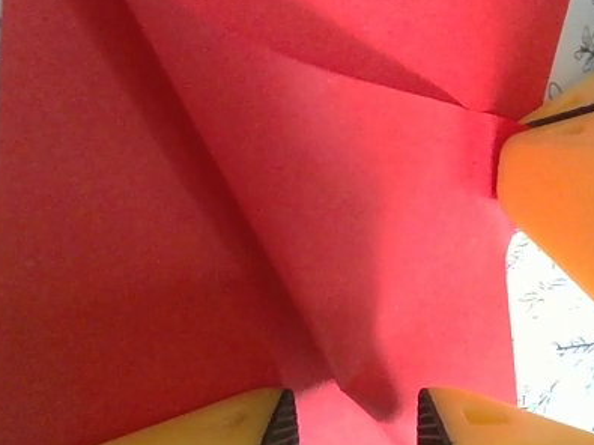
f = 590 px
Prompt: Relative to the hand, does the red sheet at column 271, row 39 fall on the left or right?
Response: Left, I think.

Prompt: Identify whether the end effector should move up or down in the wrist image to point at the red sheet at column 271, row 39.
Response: Go up.

